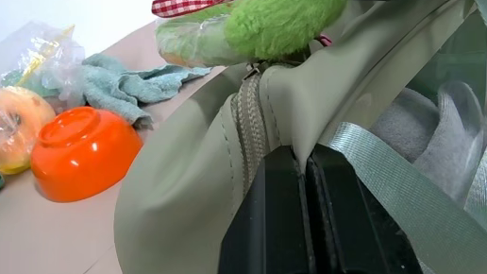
A grasp on the orange bowl at column 86, row 150 requires a jaw opening of about 9.5 centimeters.
From the camera's viewpoint, the closer of the green plush keychain at column 270, row 24 and the orange bowl at column 86, row 150 is the green plush keychain.
